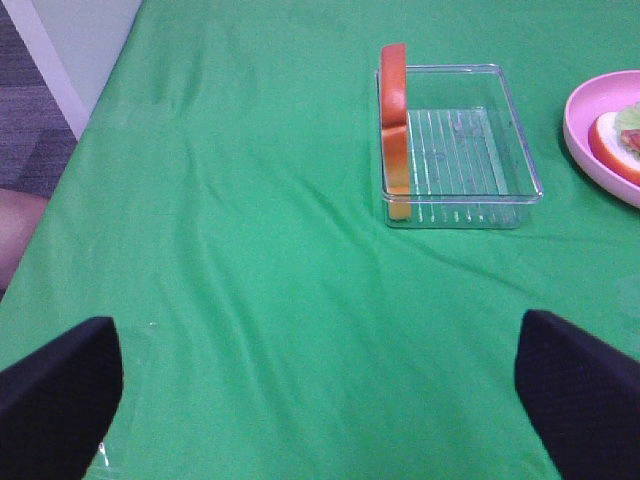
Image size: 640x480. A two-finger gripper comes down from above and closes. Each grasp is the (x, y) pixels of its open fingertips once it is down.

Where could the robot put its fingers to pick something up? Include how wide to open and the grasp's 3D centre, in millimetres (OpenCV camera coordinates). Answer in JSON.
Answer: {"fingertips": [[358, 111], [426, 109]], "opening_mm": 55, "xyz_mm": [61, -88, 405]}

